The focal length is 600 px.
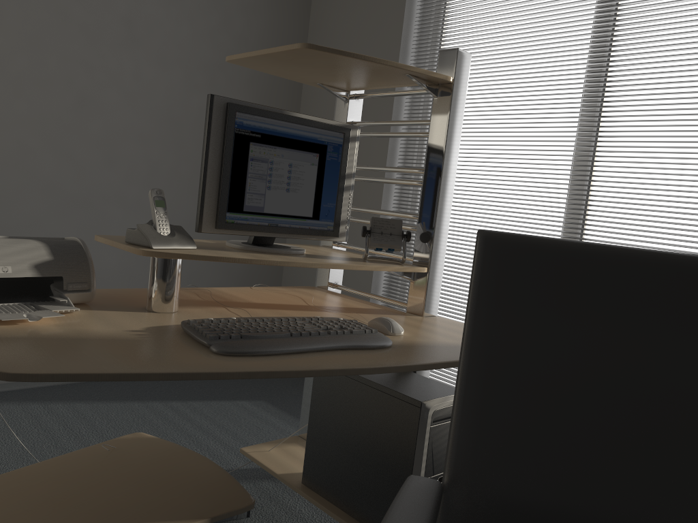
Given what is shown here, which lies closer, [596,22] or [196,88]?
[596,22]

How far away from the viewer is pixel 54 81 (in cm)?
280

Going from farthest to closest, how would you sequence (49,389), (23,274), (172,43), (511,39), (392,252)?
1. (172,43)
2. (49,389)
3. (511,39)
4. (392,252)
5. (23,274)

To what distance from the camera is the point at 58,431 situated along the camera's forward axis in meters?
2.47

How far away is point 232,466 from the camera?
233 centimetres

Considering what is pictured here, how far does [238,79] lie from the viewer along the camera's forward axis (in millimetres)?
3450

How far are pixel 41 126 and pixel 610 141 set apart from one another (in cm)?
250

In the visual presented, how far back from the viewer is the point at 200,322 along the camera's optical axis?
1375 millimetres

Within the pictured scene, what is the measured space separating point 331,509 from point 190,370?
0.96m

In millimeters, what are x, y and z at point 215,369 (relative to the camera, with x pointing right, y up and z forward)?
(-246, -198, 1109)

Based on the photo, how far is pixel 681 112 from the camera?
2337 millimetres

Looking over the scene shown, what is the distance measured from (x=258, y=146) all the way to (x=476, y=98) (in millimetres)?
1521

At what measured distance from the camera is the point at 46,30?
2751 millimetres

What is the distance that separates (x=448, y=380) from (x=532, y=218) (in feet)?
2.96

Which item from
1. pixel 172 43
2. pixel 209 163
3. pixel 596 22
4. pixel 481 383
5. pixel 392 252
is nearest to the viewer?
pixel 481 383

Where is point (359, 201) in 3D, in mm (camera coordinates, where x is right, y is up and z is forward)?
(59, 336, 3368)

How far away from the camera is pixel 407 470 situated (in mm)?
1639

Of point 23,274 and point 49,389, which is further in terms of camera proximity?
point 49,389

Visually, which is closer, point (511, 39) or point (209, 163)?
point (209, 163)

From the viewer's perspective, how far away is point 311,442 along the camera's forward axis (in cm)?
194

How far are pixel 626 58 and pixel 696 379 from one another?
82.7 inches

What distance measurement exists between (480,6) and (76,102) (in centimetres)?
199

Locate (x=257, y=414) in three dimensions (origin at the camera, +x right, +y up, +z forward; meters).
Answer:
(-0.44, -0.74, 2.91)
